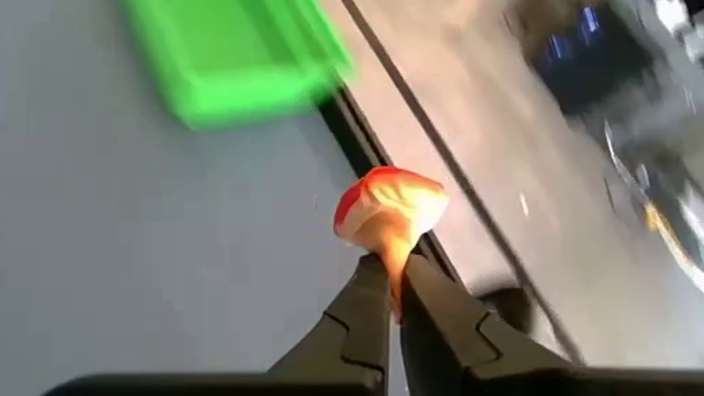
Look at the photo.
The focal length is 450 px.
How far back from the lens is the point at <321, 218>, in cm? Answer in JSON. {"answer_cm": 29.8}
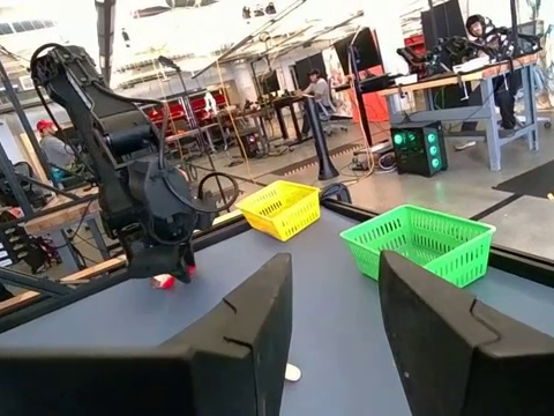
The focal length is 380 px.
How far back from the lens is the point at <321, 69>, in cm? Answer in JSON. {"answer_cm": 471.1}
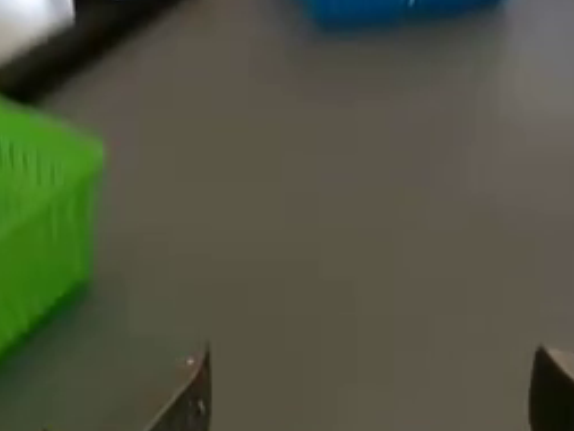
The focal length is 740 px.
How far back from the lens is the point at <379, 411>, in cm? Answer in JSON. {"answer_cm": 24.0}
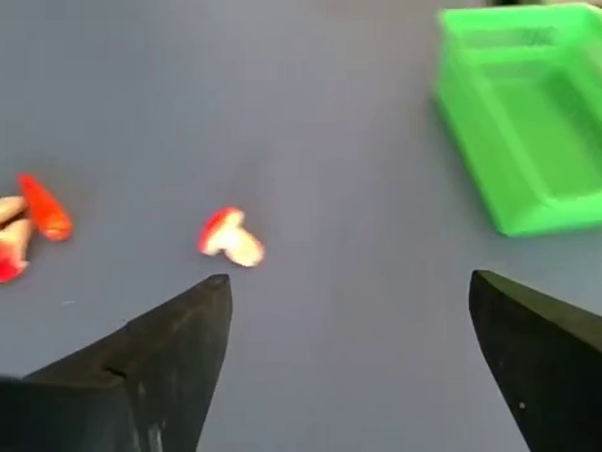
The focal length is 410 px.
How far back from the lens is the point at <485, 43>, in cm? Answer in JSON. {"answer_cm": 27.6}
